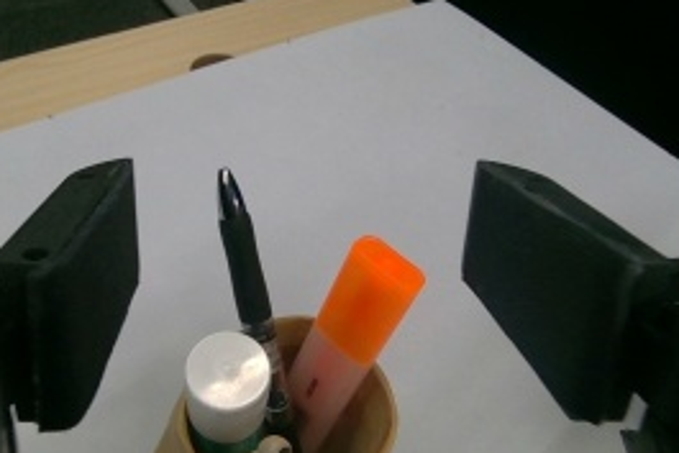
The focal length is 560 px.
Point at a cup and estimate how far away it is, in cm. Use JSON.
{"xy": [372, 426], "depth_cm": 20.1}
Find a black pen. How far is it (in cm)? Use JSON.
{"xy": [234, 218], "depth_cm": 18.1}
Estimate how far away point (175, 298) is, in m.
0.29
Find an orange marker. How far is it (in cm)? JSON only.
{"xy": [380, 280], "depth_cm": 16.6}
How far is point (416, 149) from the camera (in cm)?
39.5
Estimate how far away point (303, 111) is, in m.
0.41
